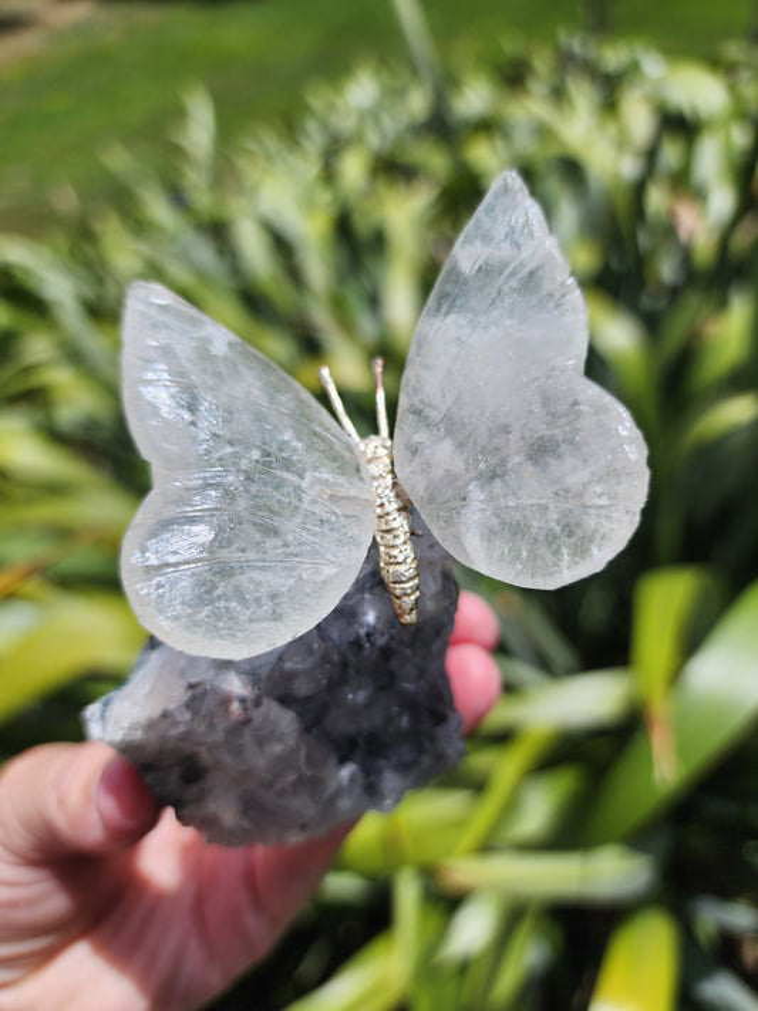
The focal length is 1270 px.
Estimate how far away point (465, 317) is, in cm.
24.7
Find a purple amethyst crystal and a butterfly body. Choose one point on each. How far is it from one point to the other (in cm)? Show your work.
Purple amethyst crystal: at (297, 718), depth ≈ 25.6 cm
Butterfly body: at (384, 501), depth ≈ 25.3 cm
Offset in the image plane ≈ 4.7 cm
Depth offset = 25.6 − 25.3 = 0.3 cm
Distance = √(offset in the image plane² + depth offset²) = √(4.7² + 0.3²) = 4.7 cm
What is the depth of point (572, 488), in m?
0.243
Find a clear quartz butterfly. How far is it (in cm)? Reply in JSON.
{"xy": [310, 479], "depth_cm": 24.9}
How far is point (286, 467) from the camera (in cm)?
24.9
